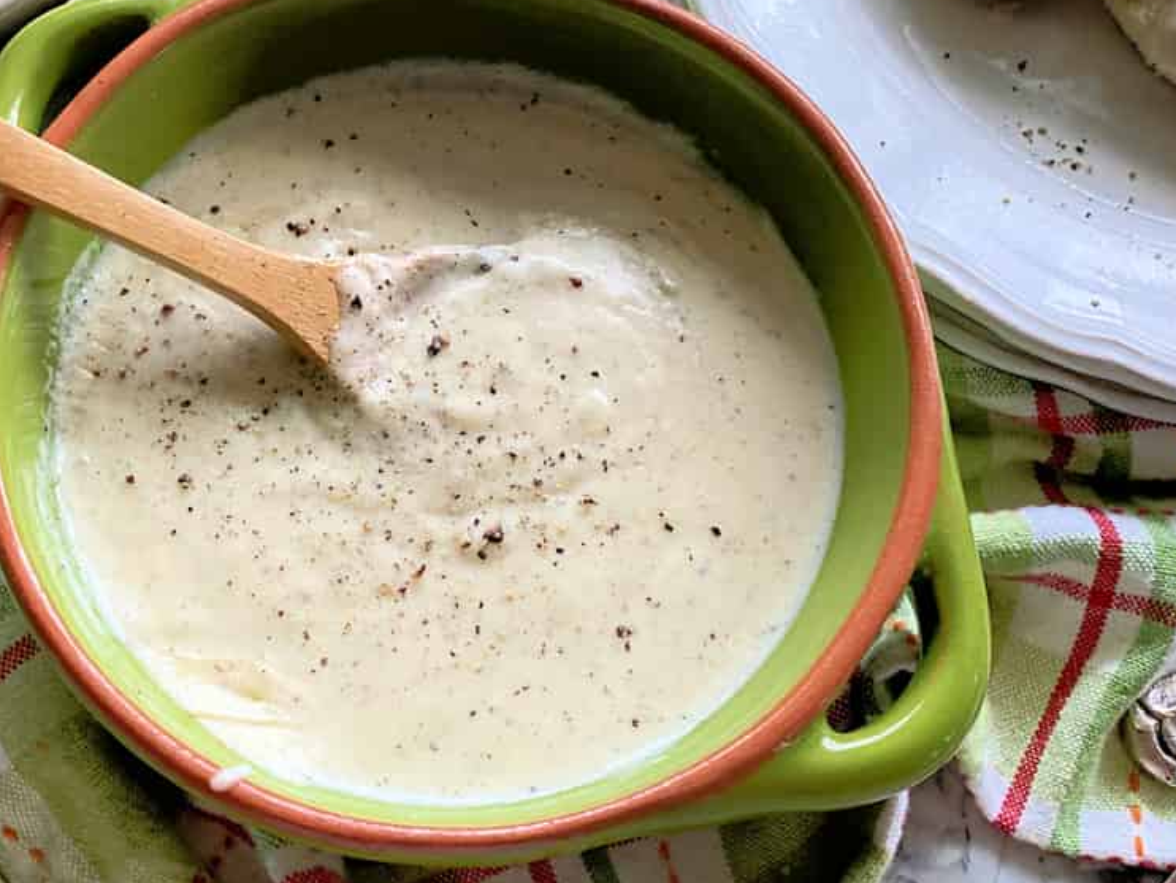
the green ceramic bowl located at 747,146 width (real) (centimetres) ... 16.5
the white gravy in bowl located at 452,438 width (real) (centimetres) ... 14.4
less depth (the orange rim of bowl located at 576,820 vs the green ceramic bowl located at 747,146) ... orange rim of bowl
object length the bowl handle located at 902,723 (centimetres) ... 6.7
